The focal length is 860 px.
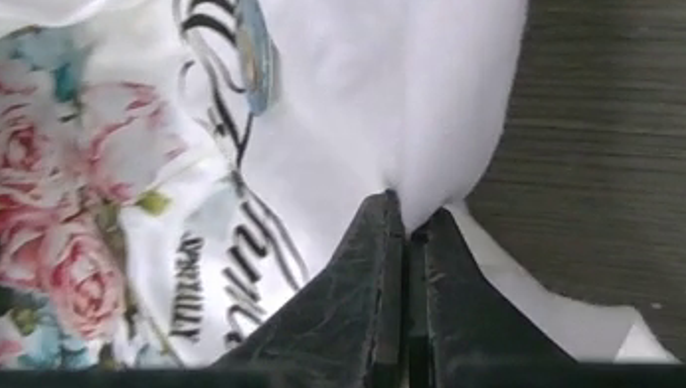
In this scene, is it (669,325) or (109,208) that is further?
(109,208)

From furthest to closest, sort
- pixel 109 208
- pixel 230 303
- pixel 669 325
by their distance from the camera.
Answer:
pixel 109 208 → pixel 230 303 → pixel 669 325

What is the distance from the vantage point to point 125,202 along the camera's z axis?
34.2 cm

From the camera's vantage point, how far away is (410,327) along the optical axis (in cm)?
9.2

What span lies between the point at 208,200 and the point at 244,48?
2.70 inches

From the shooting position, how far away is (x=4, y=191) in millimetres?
388

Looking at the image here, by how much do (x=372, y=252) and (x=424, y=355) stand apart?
0.033m

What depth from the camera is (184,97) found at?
32.7 centimetres

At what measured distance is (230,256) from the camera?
322mm

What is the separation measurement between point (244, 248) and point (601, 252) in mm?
128

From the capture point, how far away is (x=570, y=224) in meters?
0.272

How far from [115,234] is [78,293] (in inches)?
1.86

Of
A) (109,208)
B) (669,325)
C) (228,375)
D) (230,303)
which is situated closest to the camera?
(228,375)

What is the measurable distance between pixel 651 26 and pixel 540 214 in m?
0.070

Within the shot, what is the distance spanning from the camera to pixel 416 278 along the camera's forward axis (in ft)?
0.345

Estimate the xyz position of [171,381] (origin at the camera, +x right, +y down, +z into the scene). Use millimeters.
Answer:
(-7, 7, 35)

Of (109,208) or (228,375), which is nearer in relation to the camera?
(228,375)

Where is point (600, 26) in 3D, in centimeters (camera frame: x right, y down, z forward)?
(7.9, -5.1, 25.2)

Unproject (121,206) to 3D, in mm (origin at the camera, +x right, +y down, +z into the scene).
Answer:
(-85, 4, 345)

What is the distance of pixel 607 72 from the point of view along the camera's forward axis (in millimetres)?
254

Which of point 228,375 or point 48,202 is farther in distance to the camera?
point 48,202

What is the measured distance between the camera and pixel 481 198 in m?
0.285

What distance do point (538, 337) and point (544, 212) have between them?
19.5 cm
